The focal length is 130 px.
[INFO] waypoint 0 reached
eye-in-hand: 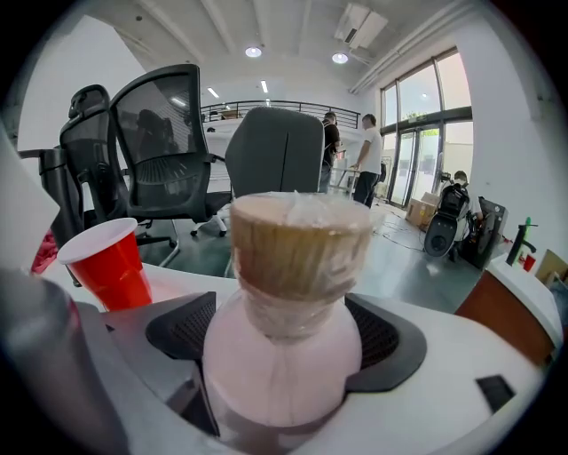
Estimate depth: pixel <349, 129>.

Approx. 156.9 in

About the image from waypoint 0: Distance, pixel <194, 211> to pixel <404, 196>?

Approx. 176.3 in

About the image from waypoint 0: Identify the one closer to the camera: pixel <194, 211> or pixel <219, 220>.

Pixel <194, 211>

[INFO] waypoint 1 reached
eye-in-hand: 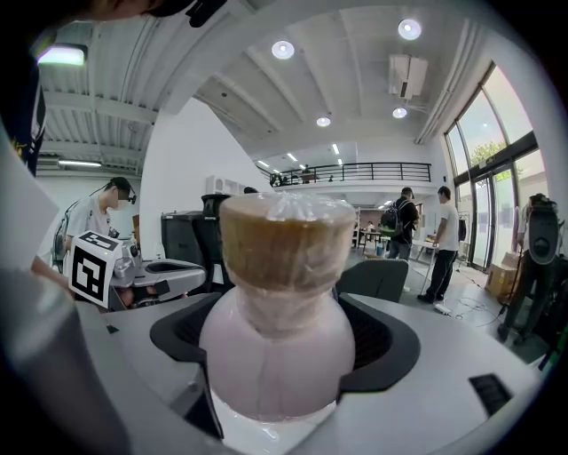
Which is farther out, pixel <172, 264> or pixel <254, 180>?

Pixel <254, 180>

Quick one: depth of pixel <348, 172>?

Approx. 190.0 in

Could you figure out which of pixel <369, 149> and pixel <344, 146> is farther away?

Pixel <344, 146>

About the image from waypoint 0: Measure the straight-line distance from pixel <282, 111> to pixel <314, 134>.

Approx. 5.9 in

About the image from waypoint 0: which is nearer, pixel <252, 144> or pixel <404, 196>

Pixel <252, 144>

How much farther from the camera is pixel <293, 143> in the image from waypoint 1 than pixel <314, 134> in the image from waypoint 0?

188.8 in

